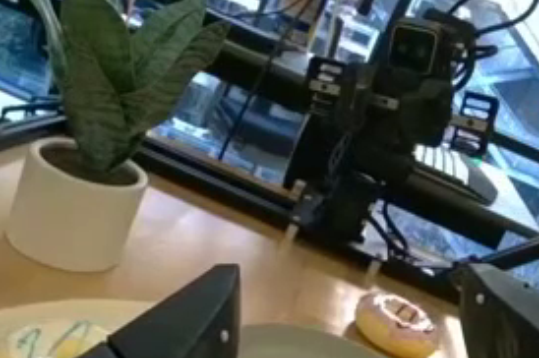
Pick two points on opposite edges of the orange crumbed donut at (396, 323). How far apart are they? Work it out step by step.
True size ~ 8.2 cm
Edge pixels: (356, 306), (437, 346)
Size in the image = sqrt((437 - 356)**2 + (346 - 306)**2) = 90 px
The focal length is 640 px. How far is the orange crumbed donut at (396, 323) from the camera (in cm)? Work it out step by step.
Distance from the camera = focal length * true size / size in the image = 640 * 8.2 / 90 = 58.3 cm
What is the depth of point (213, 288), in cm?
9.2
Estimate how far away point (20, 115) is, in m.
0.713
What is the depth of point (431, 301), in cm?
74.6
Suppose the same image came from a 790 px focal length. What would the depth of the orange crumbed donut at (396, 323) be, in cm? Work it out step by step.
Distance from the camera = focal length * true size / size in the image = 790 * 8.2 / 90 = 72.0 cm
